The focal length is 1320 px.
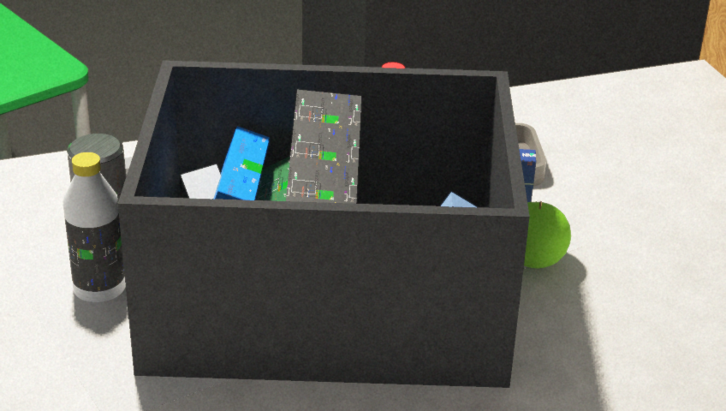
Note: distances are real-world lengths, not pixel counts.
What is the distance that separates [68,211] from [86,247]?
0.153 ft

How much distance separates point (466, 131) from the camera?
1.563 m

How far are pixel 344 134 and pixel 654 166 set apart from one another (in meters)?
0.543

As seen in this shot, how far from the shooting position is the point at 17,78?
8.008ft

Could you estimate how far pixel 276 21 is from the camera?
12.163 feet

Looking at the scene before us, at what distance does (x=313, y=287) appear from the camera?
1336 mm

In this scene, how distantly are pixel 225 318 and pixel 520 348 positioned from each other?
33.3cm

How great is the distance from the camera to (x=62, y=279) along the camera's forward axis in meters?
1.543

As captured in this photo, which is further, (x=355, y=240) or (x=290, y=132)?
(x=290, y=132)

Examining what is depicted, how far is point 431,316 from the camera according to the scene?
135.4cm

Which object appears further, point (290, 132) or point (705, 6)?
point (705, 6)

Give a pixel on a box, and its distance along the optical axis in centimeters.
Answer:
(242,166), 146.1 centimeters

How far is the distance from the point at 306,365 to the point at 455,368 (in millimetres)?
156

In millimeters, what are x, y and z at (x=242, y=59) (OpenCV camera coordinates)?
(-320, -388, 3514)

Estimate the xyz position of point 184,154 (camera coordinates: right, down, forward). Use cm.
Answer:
(-21.4, -6.1, 158.9)

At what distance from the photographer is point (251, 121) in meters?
1.561

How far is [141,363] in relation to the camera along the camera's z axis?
1397 mm

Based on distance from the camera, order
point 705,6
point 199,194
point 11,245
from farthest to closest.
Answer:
1. point 705,6
2. point 11,245
3. point 199,194
